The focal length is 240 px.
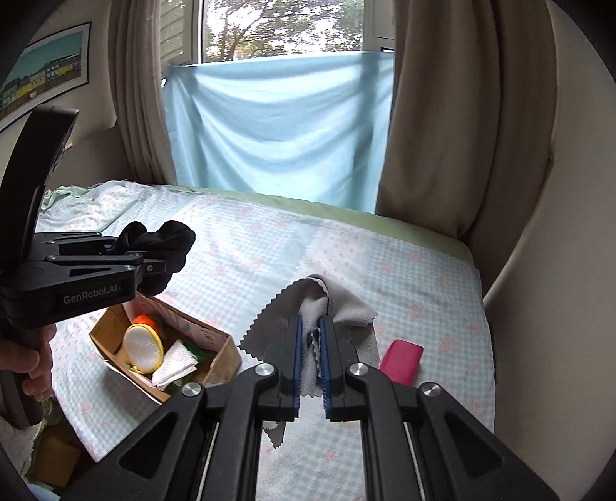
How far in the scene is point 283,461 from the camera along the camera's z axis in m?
0.293

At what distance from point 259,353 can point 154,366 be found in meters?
0.424

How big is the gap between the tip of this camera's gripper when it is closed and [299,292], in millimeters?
22

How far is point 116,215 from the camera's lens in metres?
0.865

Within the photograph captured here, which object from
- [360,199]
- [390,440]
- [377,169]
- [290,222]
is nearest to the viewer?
[390,440]

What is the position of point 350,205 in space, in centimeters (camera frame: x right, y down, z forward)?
(20.2, -27.8, 110.5)

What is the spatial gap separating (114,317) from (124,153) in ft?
4.229

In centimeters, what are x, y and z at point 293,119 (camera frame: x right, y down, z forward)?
(-6.5, -64.0, 91.0)

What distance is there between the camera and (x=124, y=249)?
0.139 metres

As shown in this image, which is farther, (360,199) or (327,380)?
(360,199)

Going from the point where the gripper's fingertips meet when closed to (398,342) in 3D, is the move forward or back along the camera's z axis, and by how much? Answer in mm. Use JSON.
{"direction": "forward", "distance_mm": 294}

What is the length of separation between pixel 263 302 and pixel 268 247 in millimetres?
201

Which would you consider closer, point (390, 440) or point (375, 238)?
point (390, 440)

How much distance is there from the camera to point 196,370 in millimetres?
408

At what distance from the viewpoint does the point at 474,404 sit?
12.88 inches

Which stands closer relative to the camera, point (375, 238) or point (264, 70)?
point (375, 238)

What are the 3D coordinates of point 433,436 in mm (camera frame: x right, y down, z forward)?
(33, 45, 43)

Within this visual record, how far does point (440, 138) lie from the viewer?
22.25 inches

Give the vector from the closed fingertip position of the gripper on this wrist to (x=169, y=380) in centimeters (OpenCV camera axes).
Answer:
(-25.3, 17.7, 20.9)

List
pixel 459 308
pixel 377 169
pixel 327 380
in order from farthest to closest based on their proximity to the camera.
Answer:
pixel 377 169 > pixel 459 308 > pixel 327 380

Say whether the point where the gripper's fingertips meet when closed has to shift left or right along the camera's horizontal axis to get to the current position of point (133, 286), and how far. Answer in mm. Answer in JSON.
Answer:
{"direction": "left", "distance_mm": 97}

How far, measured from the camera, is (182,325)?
429 millimetres

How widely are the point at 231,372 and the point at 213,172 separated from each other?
1.205m

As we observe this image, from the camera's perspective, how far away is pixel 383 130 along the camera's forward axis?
0.822 metres

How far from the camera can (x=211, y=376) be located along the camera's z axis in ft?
1.073

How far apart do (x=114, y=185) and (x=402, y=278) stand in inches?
55.20

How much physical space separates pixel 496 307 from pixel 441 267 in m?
0.339
